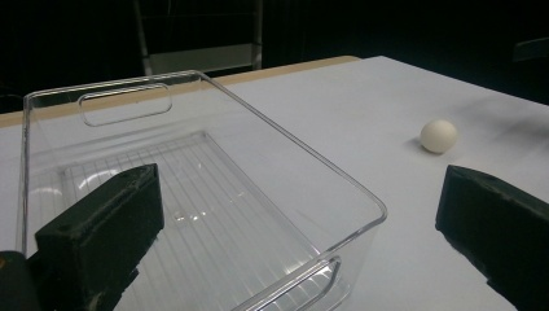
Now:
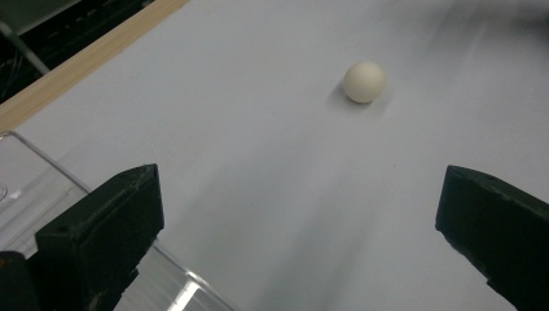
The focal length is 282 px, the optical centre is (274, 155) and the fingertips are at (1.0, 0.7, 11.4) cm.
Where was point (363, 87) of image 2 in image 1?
[436, 138]
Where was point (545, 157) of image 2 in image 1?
out of view
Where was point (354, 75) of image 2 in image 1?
[429, 127]
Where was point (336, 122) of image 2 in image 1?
[408, 158]
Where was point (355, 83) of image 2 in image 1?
[430, 134]
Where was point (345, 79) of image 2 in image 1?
[421, 133]
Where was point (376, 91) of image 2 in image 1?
[448, 143]
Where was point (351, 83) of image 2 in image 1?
[426, 133]
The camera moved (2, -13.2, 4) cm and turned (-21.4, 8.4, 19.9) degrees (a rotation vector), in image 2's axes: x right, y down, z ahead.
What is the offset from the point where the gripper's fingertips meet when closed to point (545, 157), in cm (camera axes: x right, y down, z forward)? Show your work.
In image 1: out of view, so can't triangulate
Depth by eye ≈ 24.1 cm
Right of the camera ≈ 23.4 cm
Down from the camera ≈ 0.1 cm
Offset = (right, down, depth) - fingertips = (23.4, 0.1, 24.1) - (1.0, 0.7, 11.4) = (22.4, -0.6, 12.7) cm
If I closed now, would that point be between the fingertips? no
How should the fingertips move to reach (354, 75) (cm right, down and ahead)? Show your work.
In image 1: (429, 127)
Lens distortion: small
Corrected for the turn = (429, 127) rotated by (21.4, -8.4, -19.9) degrees = (359, -32)
Parallax in y = -32 - 75 = -107 px
Pixels from centre = -32 - 155 = -187 px
Depth = (focal length * move down - pixels from centre * move ahead) / parallax = (282 * (-13.2) - (-187) * 4) / (-107) = (-3722.4 - (-748)) / (-107) = -2974.4 / (-107) = 27.8 cm
Right of the camera = (x - centre x) * depth / focal length = (354 - 274) * 27.8 / 282 = 7.9 cm
Down from the camera = (y - centre y) * depth / focal length = (75 - 155) * 27.8 / 282 = -7.9 cm
Offset = (right, down, depth) - fingertips = (7.9, -7.9, 27.8) - (1.0, 0.7, 11.4) = (6.9, -8.6, 16.4) cm
If I closed now, would that point be between the fingertips? no
